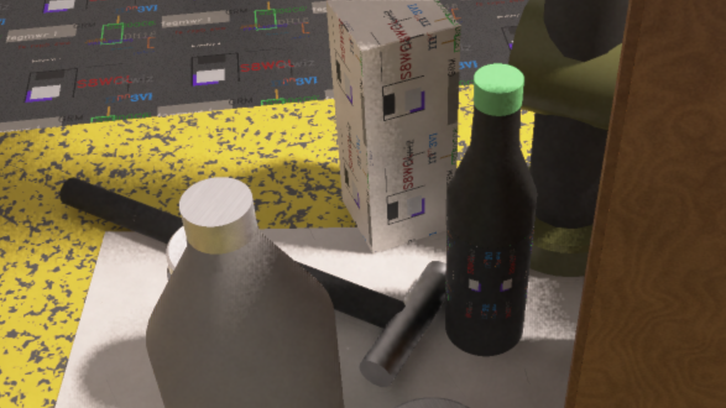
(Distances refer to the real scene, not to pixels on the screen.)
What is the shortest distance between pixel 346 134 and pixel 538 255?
17.8 cm

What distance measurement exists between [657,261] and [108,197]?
60.5 cm

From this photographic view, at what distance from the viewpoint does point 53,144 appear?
94.9 cm

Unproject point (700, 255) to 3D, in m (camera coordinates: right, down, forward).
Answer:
(0.111, 0.017, 0.326)

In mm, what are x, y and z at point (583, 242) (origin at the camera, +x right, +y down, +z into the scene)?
(171, 30, 772)

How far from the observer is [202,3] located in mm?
2347

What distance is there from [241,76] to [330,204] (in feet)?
4.29

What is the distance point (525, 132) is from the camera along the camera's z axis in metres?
0.93

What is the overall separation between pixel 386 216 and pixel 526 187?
0.584 ft

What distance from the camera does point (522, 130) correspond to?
93.4 cm

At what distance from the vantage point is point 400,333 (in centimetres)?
72.7

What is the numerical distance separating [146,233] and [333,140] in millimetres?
200

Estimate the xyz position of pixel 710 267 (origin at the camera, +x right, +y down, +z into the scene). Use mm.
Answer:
(115, 21, 328)

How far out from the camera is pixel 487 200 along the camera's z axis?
0.64 m

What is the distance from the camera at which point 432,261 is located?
781 mm

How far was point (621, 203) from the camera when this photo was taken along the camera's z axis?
0.32 m

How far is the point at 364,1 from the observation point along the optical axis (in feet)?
2.40
